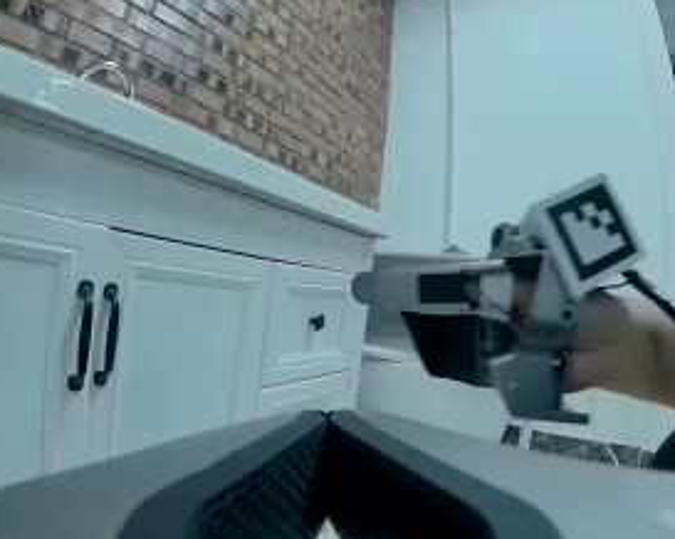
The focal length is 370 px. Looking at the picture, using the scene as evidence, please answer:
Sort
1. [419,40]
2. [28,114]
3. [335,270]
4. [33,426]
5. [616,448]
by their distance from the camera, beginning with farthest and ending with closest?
[419,40] → [616,448] → [335,270] → [33,426] → [28,114]

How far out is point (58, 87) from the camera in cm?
29.2

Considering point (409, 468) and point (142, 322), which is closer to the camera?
point (409, 468)

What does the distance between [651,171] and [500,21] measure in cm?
100.3

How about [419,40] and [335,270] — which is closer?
[335,270]

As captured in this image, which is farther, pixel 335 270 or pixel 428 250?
pixel 428 250

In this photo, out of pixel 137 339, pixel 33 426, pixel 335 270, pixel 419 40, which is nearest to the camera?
pixel 33 426

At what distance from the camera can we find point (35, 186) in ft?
1.064

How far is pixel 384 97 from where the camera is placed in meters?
1.790

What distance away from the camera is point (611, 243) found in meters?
0.211

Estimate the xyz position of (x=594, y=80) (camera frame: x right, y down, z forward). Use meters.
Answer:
(1.111, -0.763, 1.298)

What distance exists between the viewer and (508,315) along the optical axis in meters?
0.234

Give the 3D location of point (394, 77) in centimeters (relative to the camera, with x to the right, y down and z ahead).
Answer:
(31.8, -101.4, 181.8)

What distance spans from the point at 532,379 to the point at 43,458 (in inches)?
19.93

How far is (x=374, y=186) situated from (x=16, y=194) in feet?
5.198

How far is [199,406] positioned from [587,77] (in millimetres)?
1805

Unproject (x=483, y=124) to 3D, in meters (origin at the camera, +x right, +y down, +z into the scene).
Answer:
(0.667, -0.635, 1.548)

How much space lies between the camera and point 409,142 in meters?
1.738

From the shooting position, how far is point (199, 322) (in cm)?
52.0

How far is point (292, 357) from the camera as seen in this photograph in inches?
27.41

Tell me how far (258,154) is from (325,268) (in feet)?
1.966

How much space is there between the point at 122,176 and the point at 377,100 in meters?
1.587

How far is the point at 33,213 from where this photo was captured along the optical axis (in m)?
0.326
